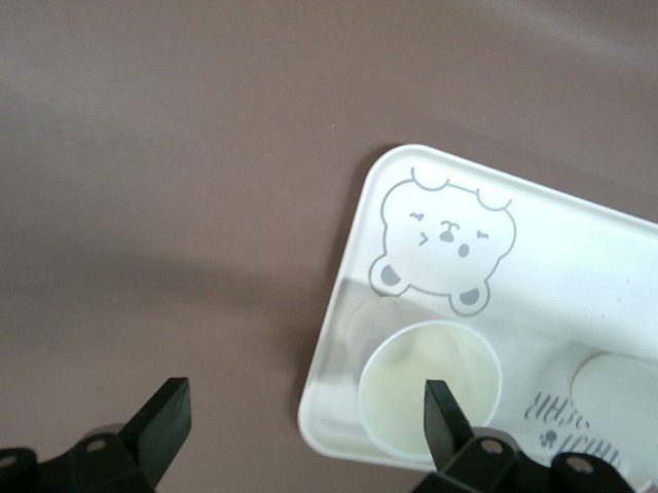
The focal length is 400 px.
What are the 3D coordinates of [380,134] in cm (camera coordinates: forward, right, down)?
(26.1, 3.2, -7.7)

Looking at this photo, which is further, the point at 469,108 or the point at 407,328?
the point at 469,108

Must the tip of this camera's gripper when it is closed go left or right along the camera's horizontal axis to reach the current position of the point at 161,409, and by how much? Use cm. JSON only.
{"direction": "left", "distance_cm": 4.4}

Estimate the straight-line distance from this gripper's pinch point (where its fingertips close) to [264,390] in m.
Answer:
0.121

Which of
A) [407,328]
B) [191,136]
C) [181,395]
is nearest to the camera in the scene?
[181,395]

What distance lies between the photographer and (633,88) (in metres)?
0.284

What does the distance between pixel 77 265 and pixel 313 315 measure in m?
0.151

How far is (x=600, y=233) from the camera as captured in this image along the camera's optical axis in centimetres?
29.3

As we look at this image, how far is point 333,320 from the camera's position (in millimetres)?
270

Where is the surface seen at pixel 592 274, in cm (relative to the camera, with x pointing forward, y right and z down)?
(29.8, 19.6, 1.8)

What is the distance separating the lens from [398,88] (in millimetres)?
259

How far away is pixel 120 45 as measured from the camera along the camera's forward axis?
9.09 inches

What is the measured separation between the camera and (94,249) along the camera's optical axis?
245 mm

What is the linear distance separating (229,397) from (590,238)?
0.931 feet

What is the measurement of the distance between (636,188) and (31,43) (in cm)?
41.1

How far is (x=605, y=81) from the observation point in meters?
0.280

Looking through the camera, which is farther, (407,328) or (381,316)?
(381,316)

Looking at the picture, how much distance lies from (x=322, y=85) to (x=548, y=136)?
16.3 centimetres

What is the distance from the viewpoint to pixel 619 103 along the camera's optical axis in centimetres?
28.4

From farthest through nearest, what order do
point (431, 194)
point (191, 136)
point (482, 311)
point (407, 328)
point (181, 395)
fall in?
1. point (482, 311)
2. point (431, 194)
3. point (191, 136)
4. point (407, 328)
5. point (181, 395)

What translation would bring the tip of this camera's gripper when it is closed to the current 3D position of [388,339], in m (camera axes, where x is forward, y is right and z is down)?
(0.034, 0.038, -0.018)

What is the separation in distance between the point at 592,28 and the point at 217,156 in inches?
10.62

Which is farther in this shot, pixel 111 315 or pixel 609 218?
pixel 609 218

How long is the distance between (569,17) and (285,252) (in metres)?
0.250

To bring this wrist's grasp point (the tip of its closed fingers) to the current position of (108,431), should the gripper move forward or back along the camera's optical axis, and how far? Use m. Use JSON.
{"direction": "back", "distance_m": 0.053}

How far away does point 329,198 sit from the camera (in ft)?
0.861

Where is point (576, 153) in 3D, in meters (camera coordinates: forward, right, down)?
(0.285, 0.176, -0.070)
